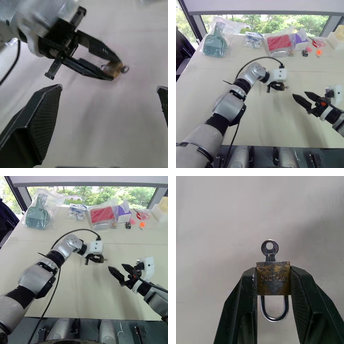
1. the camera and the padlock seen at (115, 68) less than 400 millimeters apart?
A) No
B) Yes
B) Yes
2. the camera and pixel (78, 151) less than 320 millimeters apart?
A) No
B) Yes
B) Yes
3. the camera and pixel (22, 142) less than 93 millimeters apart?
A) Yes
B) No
A) Yes
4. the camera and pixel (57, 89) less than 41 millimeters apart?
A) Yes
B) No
B) No
